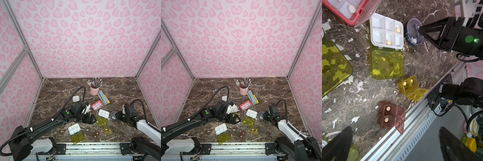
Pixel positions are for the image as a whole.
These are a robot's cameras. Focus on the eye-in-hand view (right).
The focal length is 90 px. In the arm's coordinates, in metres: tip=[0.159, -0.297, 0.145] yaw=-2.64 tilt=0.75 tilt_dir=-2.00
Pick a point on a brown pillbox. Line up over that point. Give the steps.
Brown pillbox: at (387, 115)
Spot straight below the gripper: (359, 101)
Offset right in the image ≈ 0.064 m
Offset up in the image ≈ -0.042 m
Image right, in the arm's axes = (cos(yaw), sin(yaw)) = (cos(-2.64), sin(-2.64)) = (-0.877, -0.481)
Image up, in the arm's axes = (-sin(yaw), cos(yaw)) = (0.481, -0.877)
Move = offset right · image right + offset up · image up = 0.064 · (-0.877, -0.481) + (-0.042) · (0.481, -0.877) = (-0.076, 0.006) m
Target = tip + move = (0.159, -0.297) + (-0.076, 0.006) = (0.083, -0.291) m
Length of the move = √((-0.076)² + 0.006²) = 0.076 m
Lined up to begin with (within 0.02 m)? 0.076 ≥ 0.02, so no
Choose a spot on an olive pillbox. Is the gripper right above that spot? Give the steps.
Olive pillbox: at (409, 85)
Spot straight below the gripper: (359, 101)
Offset right in the image ≈ 0.138 m
Offset up in the image ≈ 0.027 m
Image right, in the arm's axes = (cos(yaw), sin(yaw)) = (cos(-2.64), sin(-2.64)) = (-0.877, -0.481)
Image up, in the arm's axes = (-sin(yaw), cos(yaw)) = (0.481, -0.877)
Move = offset right · image right + offset up · image up = 0.138 · (-0.877, -0.481) + 0.027 · (0.481, -0.877) = (-0.108, -0.090) m
Target = tip + move = (0.159, -0.297) + (-0.108, -0.090) = (0.051, -0.387) m
Length of the move = √((-0.108)² + (-0.090)²) = 0.141 m
Lined up (within 0.02 m)? 0.141 ≥ 0.02, so no
